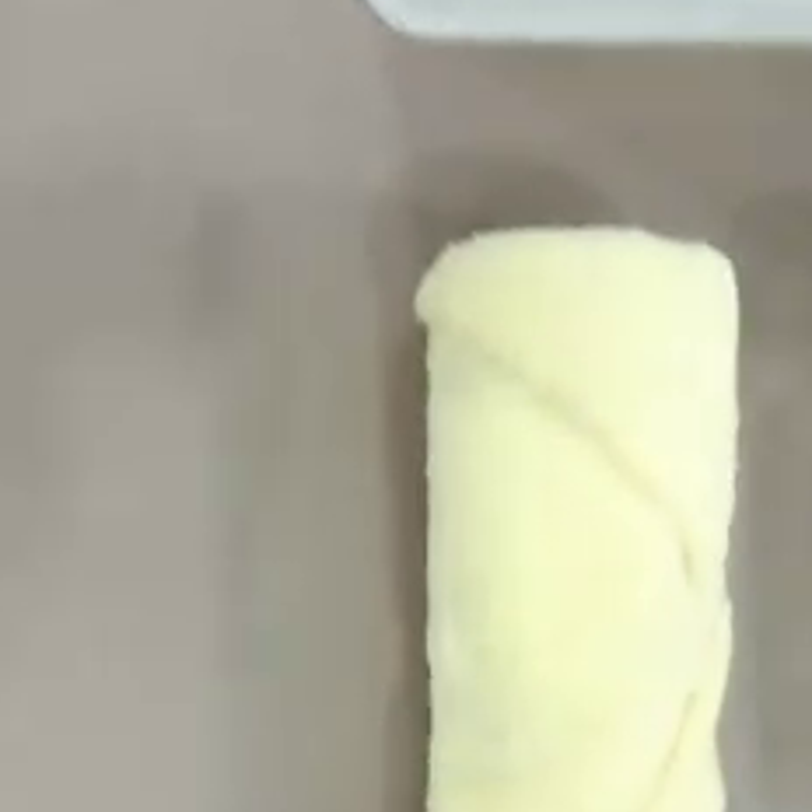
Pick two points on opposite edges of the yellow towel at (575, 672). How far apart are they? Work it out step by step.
True span ~ 7.5 cm
Opposite edges: (428, 672), (726, 672)
Span in the image = 726 - 428 = 298 px
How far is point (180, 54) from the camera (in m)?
0.30
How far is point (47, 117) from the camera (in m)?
0.30
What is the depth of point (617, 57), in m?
0.34
